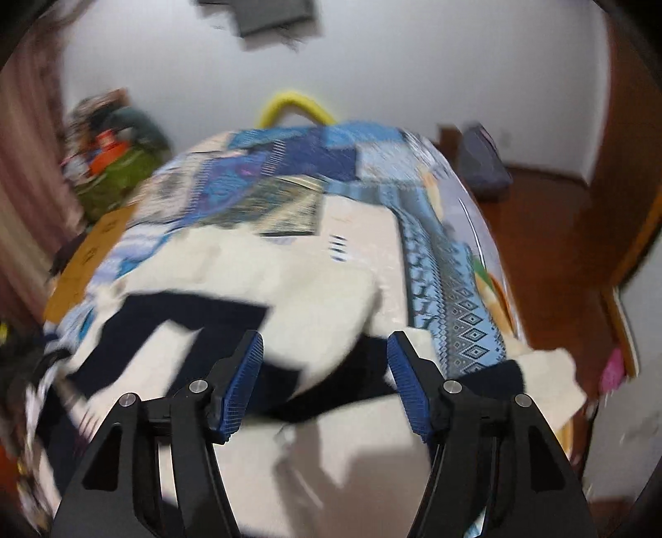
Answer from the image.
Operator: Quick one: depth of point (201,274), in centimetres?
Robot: around 24.5 cm
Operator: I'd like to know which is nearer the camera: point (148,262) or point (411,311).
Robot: point (411,311)
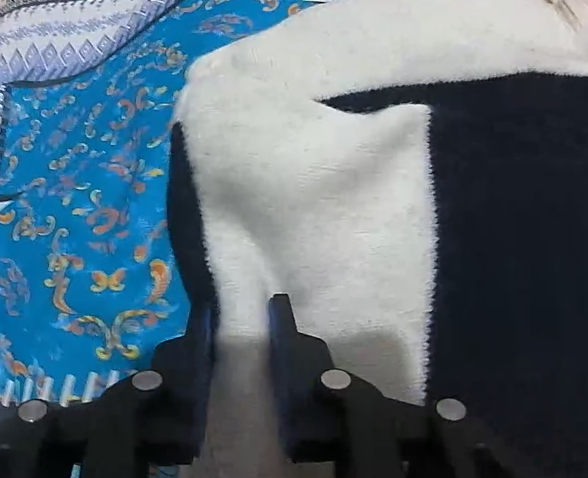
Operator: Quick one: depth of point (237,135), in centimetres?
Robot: around 10.6 cm
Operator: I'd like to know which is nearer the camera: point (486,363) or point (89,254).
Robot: point (486,363)
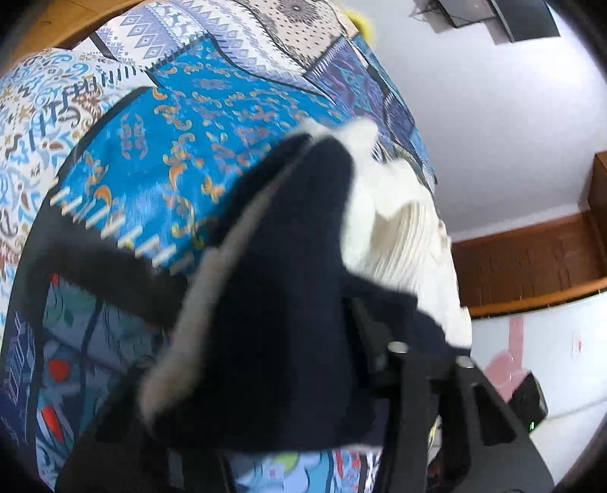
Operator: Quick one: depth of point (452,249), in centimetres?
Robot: around 204.1 cm
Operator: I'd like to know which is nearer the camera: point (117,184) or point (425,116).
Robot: point (117,184)
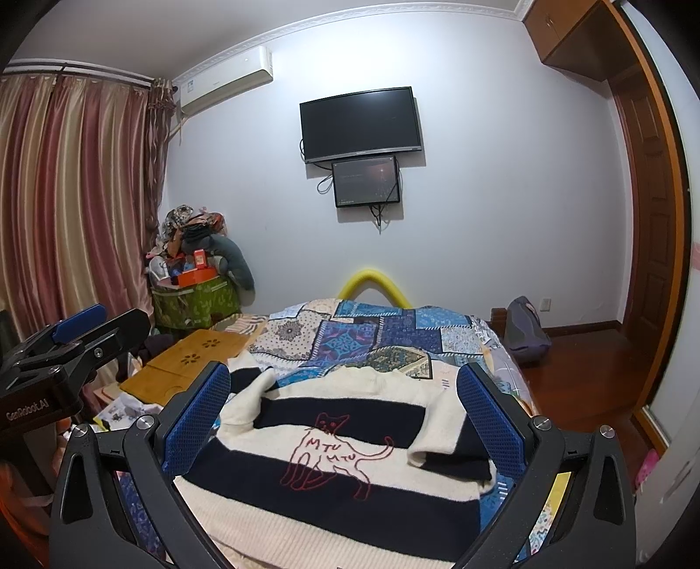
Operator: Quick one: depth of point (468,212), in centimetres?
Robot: around 146.6 cm
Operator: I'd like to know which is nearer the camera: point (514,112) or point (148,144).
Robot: point (514,112)
